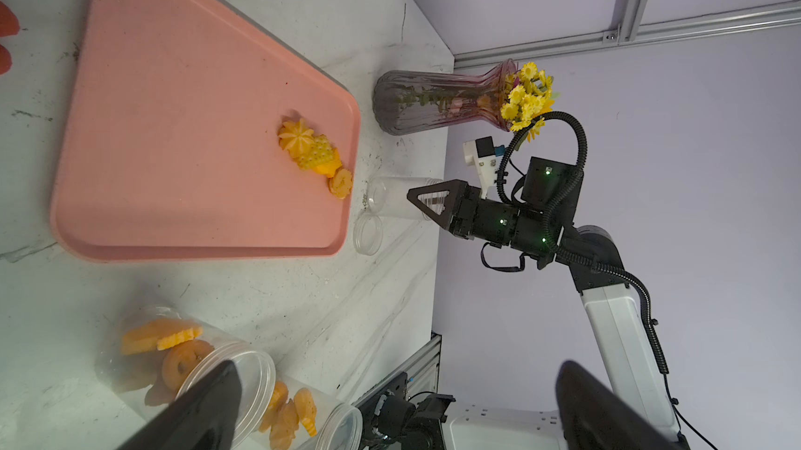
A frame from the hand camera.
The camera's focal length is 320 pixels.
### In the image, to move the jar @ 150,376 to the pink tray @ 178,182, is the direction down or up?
up

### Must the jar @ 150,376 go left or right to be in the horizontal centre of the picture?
right

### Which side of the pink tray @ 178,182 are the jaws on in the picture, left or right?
right

